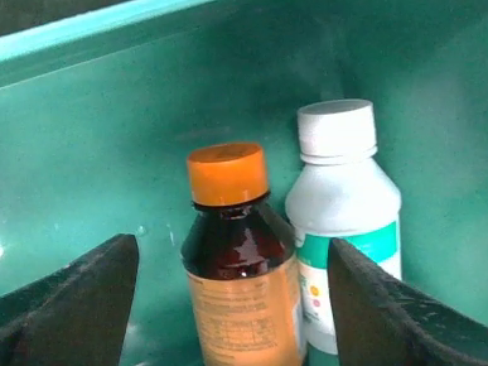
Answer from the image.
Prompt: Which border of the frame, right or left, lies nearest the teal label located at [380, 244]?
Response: right

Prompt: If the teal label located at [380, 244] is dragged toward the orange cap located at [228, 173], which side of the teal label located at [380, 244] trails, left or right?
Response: right

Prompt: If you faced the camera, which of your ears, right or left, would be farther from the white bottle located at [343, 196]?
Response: right

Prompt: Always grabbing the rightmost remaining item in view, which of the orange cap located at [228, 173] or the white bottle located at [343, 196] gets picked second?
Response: the orange cap

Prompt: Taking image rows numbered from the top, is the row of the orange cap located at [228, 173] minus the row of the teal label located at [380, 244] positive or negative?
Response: negative

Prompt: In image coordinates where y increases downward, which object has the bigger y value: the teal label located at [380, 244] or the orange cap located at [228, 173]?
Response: the teal label

